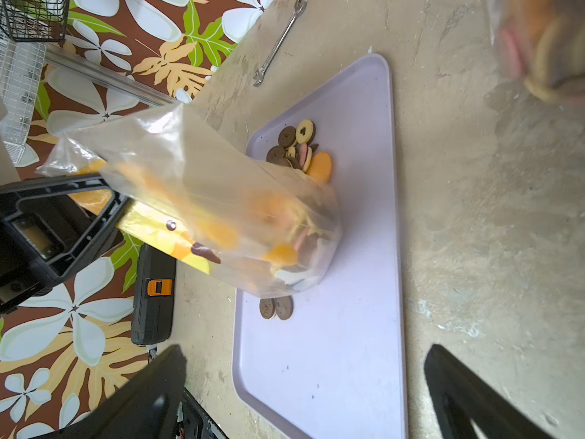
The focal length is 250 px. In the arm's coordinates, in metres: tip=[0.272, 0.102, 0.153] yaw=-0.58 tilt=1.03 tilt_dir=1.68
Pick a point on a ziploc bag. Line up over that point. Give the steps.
Ziploc bag: pixel (233, 212)
Going straight down, the gripper lands at: (440, 325)
Gap right in the picture ≈ -0.074 m
Gap up in the picture ≈ 0.071 m
Picture right, in the arm's axes = (cos(yaw), sin(yaw)) = (cos(-0.58), sin(-0.58)) = (0.836, -0.548)
Picture up, in the arm's axes = (-sin(yaw), cos(yaw)) = (0.548, 0.836)
Move = gap right * picture right + gap up * picture up = -0.074 * (0.836, -0.548) + 0.071 * (0.548, 0.836) = (-0.023, 0.100) m
Target = tip + move = (0.272, 0.102) + (-0.023, 0.100) = (0.249, 0.202) m
Distance to move = sqrt((-0.023)^2 + 0.100^2) = 0.103 m
Lined up already (within 0.02 m)? 0.103 >= 0.02, so no
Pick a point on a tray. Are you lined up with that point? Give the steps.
Tray: pixel (318, 366)
Going straight down, the gripper lands at: (440, 325)
Gap right in the picture ≈ -0.128 m
Gap up in the picture ≈ -0.051 m
Picture right, in the arm's axes = (cos(yaw), sin(yaw)) = (cos(-0.58), sin(-0.58)) = (0.836, -0.548)
Picture up, in the arm's axes = (-sin(yaw), cos(yaw)) = (0.548, 0.836)
Move = gap right * picture right + gap up * picture up = -0.128 * (0.836, -0.548) + (-0.051) * (0.548, 0.836) = (-0.135, 0.028) m
Target = tip + move = (0.272, 0.102) + (-0.135, 0.028) = (0.137, 0.130) m
Distance to move = sqrt((-0.135)^2 + 0.028^2) = 0.138 m
Lined up (within 0.02 m)? 0.138 >= 0.02, so no
